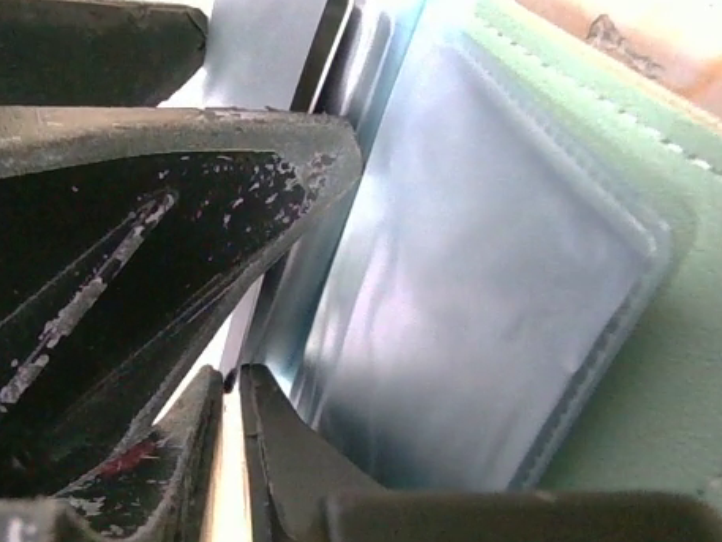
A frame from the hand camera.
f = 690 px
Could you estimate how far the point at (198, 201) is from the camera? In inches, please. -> It's about 3.7 inches away.
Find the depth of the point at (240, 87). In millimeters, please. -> Around 134 millimeters.
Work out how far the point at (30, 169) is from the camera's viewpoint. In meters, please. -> The camera is 0.070 meters from the point at (30, 169).
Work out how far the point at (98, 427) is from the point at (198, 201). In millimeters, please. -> About 38 millimeters, straight-line.
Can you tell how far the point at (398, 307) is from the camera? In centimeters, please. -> I'd estimate 11.2 centimeters.
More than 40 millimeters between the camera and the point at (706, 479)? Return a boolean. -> true
